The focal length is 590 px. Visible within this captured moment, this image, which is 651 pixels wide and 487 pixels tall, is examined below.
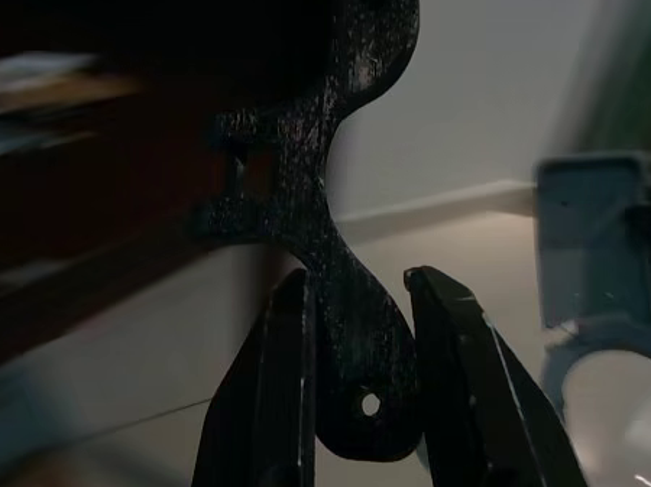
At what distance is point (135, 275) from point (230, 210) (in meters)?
0.348

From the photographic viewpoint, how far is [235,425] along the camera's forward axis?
0.075m

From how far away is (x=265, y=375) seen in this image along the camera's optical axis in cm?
8.1

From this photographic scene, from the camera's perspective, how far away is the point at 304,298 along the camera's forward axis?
0.327 feet

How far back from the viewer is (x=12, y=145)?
0.526 metres

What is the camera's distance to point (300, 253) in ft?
0.353

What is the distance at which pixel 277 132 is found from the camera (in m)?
0.116

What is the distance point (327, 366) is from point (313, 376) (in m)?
0.014

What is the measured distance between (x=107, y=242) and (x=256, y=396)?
38.8 centimetres

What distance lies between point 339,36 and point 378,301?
55mm

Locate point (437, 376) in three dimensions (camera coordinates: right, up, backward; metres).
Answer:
(0.017, -0.020, -0.090)

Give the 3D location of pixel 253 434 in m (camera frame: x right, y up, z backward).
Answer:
(-0.009, -0.023, -0.073)

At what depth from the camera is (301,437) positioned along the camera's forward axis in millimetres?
73

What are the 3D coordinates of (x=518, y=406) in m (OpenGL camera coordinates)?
(0.025, -0.021, -0.078)

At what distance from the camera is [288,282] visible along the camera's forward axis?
0.105 m

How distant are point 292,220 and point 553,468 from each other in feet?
0.193

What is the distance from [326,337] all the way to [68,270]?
0.354m

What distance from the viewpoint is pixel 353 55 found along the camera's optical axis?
0.118 meters
